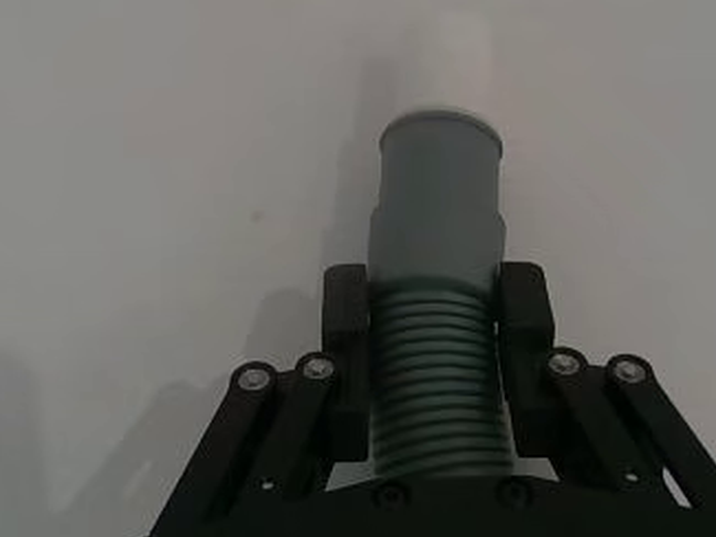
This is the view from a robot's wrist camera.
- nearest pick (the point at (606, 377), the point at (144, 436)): point at (606, 377)
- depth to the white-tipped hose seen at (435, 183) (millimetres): 170
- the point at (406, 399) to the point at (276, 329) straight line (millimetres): 52
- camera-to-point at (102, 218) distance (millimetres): 217
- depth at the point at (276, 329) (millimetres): 198
